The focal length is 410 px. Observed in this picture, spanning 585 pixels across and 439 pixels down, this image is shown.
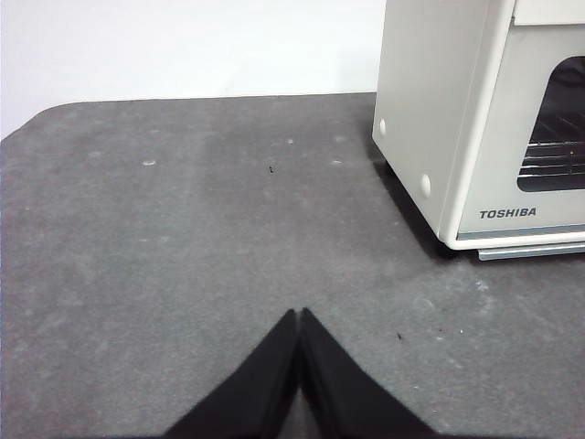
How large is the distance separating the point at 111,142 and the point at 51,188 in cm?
12.6

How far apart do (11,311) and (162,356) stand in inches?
4.88

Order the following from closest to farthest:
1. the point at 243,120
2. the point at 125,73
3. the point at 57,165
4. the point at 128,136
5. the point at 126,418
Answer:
the point at 126,418
the point at 57,165
the point at 128,136
the point at 243,120
the point at 125,73

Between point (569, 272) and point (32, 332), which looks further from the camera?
point (569, 272)

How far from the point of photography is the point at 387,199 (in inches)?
16.41

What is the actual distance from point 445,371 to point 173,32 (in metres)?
0.614

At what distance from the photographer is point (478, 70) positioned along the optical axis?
0.784 ft

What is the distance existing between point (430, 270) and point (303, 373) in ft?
0.768

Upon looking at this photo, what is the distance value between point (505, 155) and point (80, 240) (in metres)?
0.341

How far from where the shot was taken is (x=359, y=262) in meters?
0.336

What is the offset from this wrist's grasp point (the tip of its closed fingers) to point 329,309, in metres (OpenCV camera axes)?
(0.020, 0.033, 0.169)

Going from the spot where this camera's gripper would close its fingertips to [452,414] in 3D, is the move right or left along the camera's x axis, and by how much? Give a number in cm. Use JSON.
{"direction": "right", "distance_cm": 8.2}

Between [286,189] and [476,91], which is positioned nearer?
[476,91]

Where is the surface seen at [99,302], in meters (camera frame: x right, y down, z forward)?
(-0.144, 0.059, 0.300)

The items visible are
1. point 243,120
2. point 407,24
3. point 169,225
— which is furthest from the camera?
point 243,120

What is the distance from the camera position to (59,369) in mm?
252

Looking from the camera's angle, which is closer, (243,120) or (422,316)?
(422,316)

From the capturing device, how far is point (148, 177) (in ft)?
1.516

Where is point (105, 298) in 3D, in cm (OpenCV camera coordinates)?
(-14.1, 5.7, 30.3)

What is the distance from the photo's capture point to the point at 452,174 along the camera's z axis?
280 millimetres

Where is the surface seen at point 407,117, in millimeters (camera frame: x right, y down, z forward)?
(93, -88, 358)

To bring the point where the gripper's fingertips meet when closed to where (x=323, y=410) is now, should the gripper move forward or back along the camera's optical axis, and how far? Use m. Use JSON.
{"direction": "back", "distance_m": 0.047}

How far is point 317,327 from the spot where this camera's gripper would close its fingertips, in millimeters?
20

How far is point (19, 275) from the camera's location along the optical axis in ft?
1.066

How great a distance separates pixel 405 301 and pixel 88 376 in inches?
8.28

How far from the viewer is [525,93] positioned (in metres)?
0.242

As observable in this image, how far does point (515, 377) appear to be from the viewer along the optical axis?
245mm
